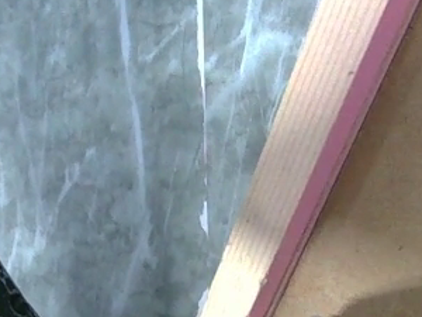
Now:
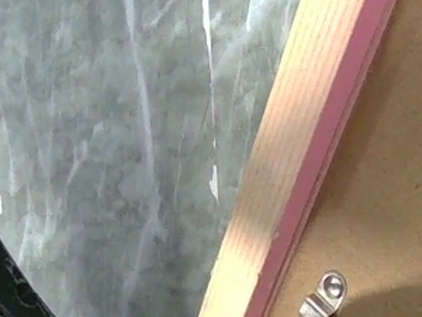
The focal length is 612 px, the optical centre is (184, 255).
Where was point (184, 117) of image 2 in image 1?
[177, 152]
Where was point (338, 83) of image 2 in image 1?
[327, 148]
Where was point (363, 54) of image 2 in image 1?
[352, 121]
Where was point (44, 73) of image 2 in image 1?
[37, 93]
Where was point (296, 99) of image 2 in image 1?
[287, 158]
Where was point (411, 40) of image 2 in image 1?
[397, 111]
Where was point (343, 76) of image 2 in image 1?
[333, 141]
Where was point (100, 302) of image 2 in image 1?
out of view
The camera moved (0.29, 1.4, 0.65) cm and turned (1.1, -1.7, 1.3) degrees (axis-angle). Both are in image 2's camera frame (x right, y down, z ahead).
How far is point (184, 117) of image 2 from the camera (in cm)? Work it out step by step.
Match in image 1: (177, 152)
Lens distortion: small
Without the rotation = (177, 152) rotated by (-1.1, 1.7, -1.3) degrees = (193, 164)
Disparity in y = 164 - 117 = 47 px
Pixels from centre = 164 - 255 = -91 px
Depth = (focal length * move down - pixels from centre * move ahead) / disparity = (612 * 1.4 - (-91) * 0.65) / 47 = (856.8 - (-59.15)) / 47 = 915.95 / 47 = 19.5 cm
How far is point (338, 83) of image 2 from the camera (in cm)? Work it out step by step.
Match in image 1: (327, 148)
Lens distortion: small
Without the rotation = (327, 148) rotated by (-1.1, 1.7, -1.3) degrees = (343, 156)
Disparity in y = 156 - 83 = 73 px
Pixels from centre = 156 - 255 = -99 px
Depth = (focal length * move down - pixels from centre * move ahead) / disparity = (612 * 1.4 - (-99) * 0.65) / 73 = (856.8 - (-64.35)) / 73 = 921.15 / 73 = 12.6 cm
